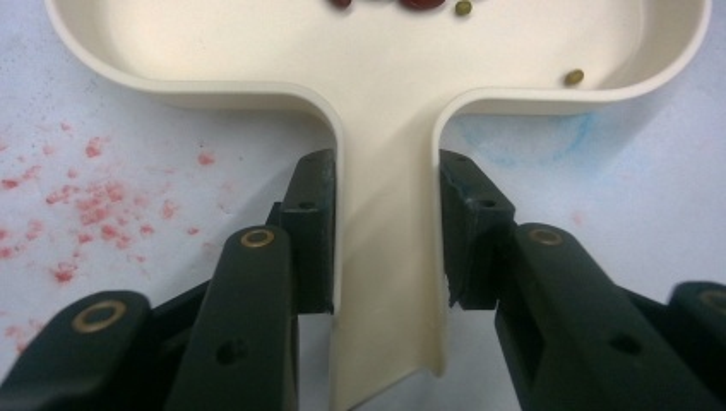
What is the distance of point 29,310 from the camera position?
0.340ft

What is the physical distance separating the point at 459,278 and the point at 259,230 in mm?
42

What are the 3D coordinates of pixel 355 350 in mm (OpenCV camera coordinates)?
(-2, 38, 98)

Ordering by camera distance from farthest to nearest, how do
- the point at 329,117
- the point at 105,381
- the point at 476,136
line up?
the point at 476,136, the point at 329,117, the point at 105,381

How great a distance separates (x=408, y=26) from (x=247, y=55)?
0.155 feet

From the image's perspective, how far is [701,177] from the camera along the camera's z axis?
0.116 meters

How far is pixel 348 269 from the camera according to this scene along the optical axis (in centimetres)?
10.0

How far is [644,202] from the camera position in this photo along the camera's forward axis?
115 millimetres

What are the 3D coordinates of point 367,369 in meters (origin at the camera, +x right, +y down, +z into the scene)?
(0.001, 0.043, 0.097)

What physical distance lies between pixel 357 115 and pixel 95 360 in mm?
81

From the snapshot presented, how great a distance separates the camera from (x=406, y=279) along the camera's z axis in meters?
0.100

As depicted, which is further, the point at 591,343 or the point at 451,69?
the point at 451,69

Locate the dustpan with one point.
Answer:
(387, 216)

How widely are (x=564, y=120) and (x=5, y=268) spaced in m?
0.170

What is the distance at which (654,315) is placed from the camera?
62 millimetres

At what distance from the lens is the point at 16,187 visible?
0.107 metres

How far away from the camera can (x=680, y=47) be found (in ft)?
0.318

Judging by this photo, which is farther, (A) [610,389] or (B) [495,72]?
(B) [495,72]
